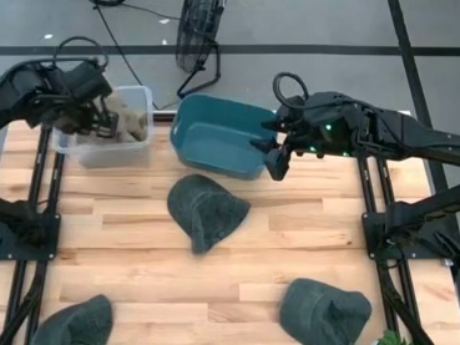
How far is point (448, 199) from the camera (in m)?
0.79
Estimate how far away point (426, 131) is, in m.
0.64
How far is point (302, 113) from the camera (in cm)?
68.9
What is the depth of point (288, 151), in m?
0.72
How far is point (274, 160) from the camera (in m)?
0.69
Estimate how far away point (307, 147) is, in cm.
70.9
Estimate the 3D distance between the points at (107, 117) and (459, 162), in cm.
62.6
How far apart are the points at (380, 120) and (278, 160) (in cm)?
17.5
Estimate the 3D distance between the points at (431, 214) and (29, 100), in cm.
80.2
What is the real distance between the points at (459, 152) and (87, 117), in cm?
65.9
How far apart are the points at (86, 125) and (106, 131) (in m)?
0.05
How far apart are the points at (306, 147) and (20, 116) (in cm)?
48.2
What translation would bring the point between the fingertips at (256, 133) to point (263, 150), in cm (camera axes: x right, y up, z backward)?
1.0, -3.5, 3.5
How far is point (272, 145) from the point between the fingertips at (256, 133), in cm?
8.5
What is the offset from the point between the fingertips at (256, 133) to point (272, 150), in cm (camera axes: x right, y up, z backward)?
1.7, -3.9, 9.9
